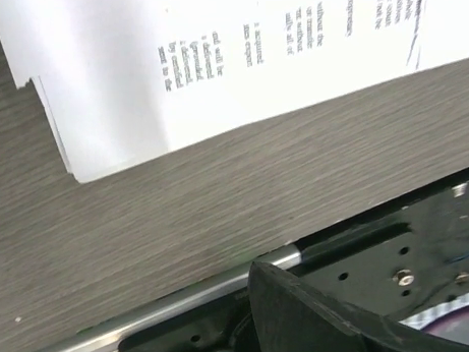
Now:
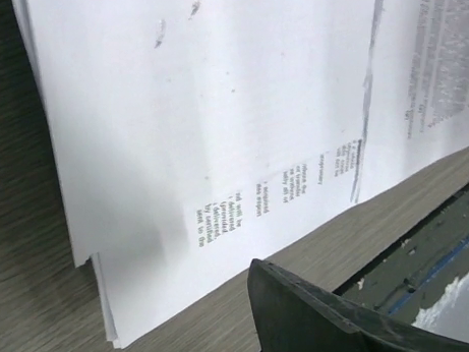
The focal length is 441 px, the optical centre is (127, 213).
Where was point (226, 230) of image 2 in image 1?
[201, 76]
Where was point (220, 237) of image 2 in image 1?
[194, 84]
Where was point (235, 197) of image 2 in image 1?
[211, 39]
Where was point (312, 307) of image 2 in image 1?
on the gripper
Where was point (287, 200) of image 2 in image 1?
[293, 52]
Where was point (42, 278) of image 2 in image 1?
[31, 115]
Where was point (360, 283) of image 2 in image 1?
[459, 188]
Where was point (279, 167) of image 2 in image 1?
[277, 6]
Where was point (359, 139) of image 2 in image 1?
out of view
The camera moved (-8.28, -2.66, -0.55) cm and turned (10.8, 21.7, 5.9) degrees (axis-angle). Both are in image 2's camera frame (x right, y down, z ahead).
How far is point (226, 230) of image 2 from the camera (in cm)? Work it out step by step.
In image 1: (201, 76)
Lens distortion: small
With the camera's turn undone = (201, 76) rotated by (-10.8, -21.7, -5.9) degrees = (22, 165)
Parallax in x = 22 − 226 = -204 px
Pixels from centre = 22 − 127 = -105 px
Depth = (focal length × move right − pixels from centre × move ahead) ÷ parallax = (441 × (-8.28) − (-105) × (-0.55)) ÷ (-204) = (-3651.48 − 57.75) ÷ (-204) = -3709.23 ÷ (-204) = 18.2 cm
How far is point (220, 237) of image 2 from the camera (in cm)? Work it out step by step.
In image 1: (194, 84)
Lens distortion: small
With the camera's turn undone = (194, 84) rotated by (-10.8, -21.7, -5.9) degrees = (16, 172)
Parallax in x = 16 − 220 = -204 px
Pixels from centre = 16 − 127 = -111 px
Depth = (focal length × move right − pixels from centre × move ahead) ÷ parallax = (441 × (-8.28) − (-111) × (-0.55)) ÷ (-204) = (-3651.48 − 61.05) ÷ (-204) = -3712.53 ÷ (-204) = 18.2 cm
